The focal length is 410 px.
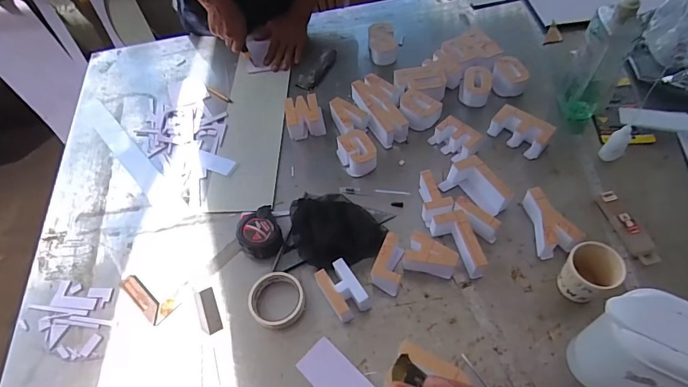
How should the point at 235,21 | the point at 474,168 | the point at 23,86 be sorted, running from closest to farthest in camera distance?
the point at 474,168
the point at 235,21
the point at 23,86

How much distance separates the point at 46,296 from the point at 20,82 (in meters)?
1.690

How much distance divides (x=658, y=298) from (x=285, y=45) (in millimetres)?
929

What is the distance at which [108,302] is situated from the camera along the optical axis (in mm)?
734

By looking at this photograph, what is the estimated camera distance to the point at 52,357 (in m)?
0.686

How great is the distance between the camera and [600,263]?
0.669 meters

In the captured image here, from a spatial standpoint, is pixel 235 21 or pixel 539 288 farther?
pixel 235 21

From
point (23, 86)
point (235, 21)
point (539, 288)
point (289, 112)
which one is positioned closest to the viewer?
point (539, 288)

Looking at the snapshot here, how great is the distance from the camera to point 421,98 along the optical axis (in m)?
0.907

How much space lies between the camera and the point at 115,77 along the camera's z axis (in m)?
1.104

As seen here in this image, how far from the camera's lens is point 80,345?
69.5 centimetres

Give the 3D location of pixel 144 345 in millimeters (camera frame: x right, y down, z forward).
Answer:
(-332, 252, 689)

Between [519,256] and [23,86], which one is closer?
[519,256]

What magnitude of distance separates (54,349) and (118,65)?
767 mm

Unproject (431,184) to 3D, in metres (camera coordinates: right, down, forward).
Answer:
(0.165, -0.017, 0.777)

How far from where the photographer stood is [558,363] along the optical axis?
623mm

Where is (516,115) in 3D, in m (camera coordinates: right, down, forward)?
(0.362, -0.164, 0.868)

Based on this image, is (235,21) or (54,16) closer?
(235,21)

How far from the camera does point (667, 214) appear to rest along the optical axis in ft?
2.561

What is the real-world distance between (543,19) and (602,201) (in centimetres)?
58.3

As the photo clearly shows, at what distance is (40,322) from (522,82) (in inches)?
42.05

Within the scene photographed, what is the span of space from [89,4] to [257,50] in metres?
1.091

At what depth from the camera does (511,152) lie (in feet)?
2.882
